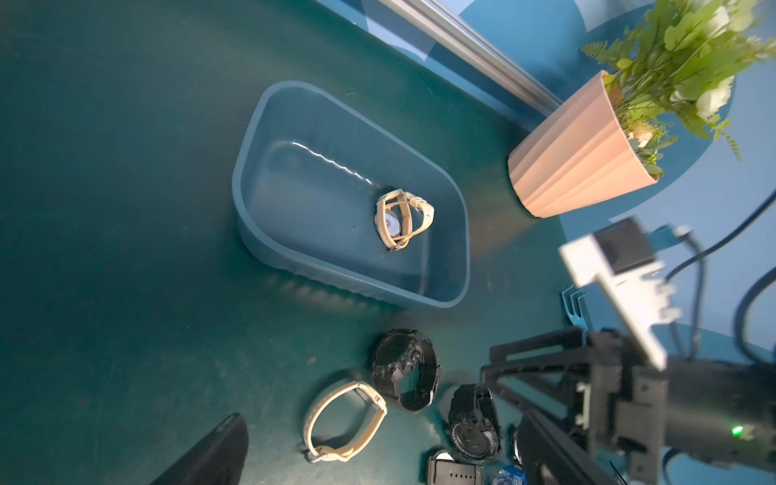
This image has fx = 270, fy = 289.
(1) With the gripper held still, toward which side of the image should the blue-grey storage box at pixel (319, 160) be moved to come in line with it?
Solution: right
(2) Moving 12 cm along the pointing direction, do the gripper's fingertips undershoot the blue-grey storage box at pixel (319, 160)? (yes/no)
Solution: Yes
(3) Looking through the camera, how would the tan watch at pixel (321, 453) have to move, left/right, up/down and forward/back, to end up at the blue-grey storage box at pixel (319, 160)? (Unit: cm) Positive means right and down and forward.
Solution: (-2.2, -24.9, 8.2)
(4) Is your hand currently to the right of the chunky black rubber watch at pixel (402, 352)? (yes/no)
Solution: No
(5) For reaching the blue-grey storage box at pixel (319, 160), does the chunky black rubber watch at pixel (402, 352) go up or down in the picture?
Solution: up
